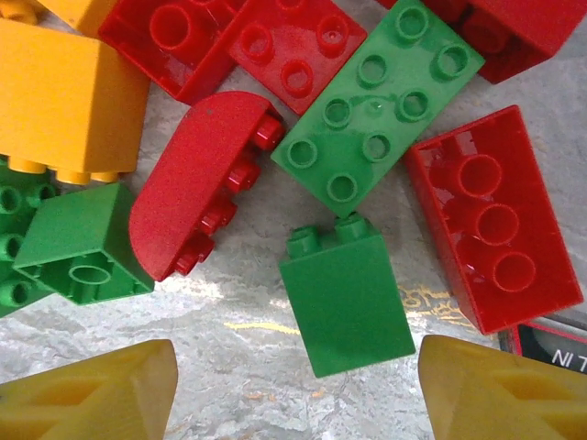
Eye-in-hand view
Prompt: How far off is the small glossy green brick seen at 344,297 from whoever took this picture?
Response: Somewhere near 105 millimeters.

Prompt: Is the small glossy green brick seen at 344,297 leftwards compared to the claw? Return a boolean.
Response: False

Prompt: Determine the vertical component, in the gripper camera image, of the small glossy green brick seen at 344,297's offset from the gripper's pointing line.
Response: Target offset 7 millimeters up.

